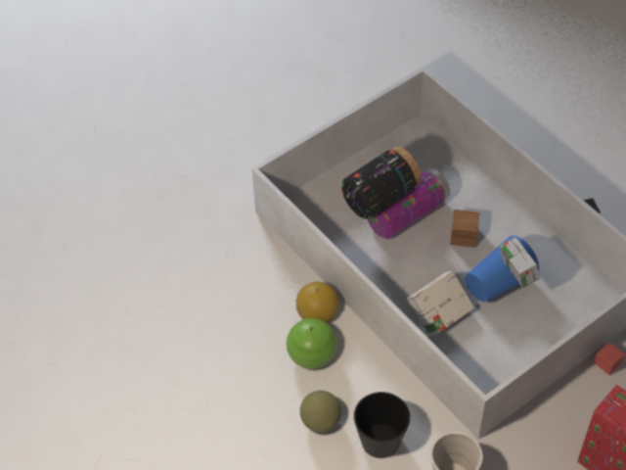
The depth of the jar at pixel x=412, y=205 is 7.2 feet.
The range from the camera to the cube at pixel x=609, y=358 is 6.6 feet.
The depth of the box at pixel x=519, y=262 is 6.7 feet.
